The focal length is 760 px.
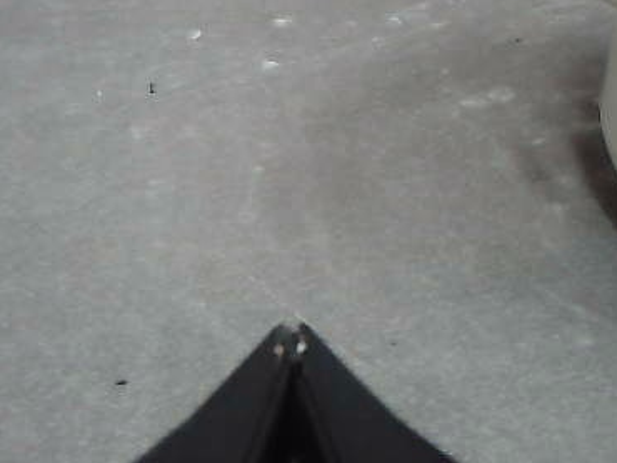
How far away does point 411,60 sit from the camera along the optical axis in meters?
0.469

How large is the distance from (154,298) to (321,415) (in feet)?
0.724

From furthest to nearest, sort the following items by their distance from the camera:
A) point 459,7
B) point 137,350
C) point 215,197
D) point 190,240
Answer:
point 459,7 → point 215,197 → point 190,240 → point 137,350

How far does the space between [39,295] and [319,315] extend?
0.119m

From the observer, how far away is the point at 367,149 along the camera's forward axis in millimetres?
389

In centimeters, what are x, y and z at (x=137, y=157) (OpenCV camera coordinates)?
(-9.2, -4.0, 40.3)

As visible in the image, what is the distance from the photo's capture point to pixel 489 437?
243mm

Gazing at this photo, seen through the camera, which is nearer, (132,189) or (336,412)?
(336,412)

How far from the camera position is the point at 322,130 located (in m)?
0.408

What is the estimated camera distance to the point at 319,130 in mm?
409

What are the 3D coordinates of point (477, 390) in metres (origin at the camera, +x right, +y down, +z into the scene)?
(0.056, 0.053, 0.258)

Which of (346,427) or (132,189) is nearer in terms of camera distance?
(346,427)

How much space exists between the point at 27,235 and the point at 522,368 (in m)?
0.228

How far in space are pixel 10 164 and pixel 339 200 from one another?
0.187m

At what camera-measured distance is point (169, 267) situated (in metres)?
0.324

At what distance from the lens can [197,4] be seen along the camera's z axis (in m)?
0.590

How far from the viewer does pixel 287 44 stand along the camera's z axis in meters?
0.510

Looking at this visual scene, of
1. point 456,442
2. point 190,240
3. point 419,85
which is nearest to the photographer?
point 456,442

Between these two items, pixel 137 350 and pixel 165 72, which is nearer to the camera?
pixel 137 350

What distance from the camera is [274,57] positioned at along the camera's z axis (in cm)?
49.3

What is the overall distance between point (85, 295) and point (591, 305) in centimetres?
19.9

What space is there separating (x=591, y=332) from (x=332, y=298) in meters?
0.095

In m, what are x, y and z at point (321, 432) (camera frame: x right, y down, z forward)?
(0.001, 0.024, 0.094)
